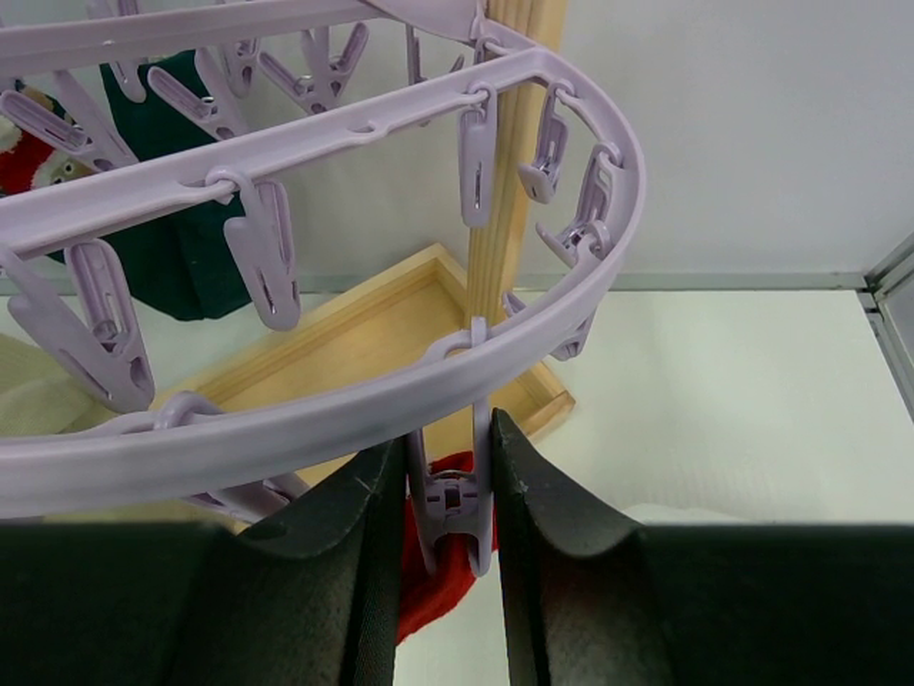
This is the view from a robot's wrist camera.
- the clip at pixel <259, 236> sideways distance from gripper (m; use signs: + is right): -0.062
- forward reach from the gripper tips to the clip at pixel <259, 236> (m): 0.064
